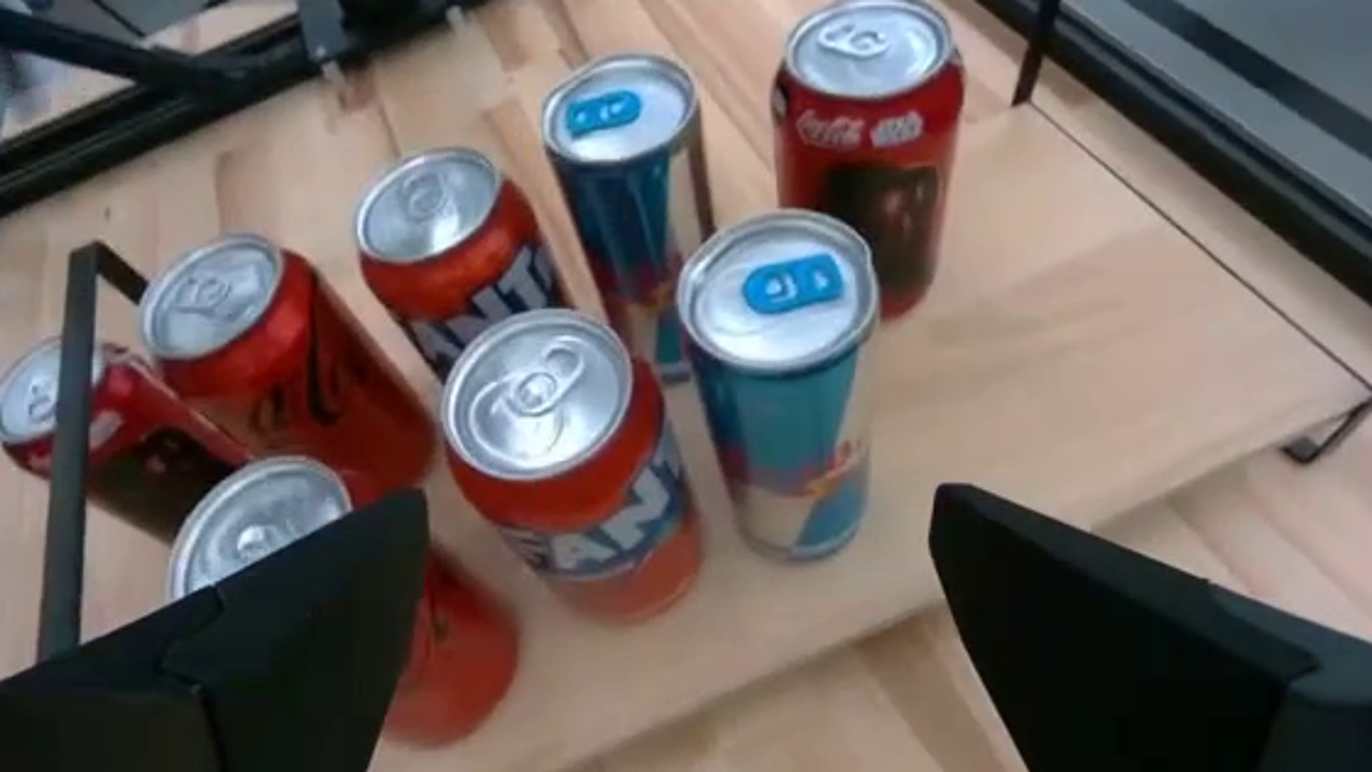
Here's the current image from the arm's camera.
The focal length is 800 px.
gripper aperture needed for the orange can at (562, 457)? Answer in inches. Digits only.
2.4
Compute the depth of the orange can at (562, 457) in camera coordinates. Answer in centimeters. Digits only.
20.8
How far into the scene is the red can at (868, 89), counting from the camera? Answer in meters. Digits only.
0.255
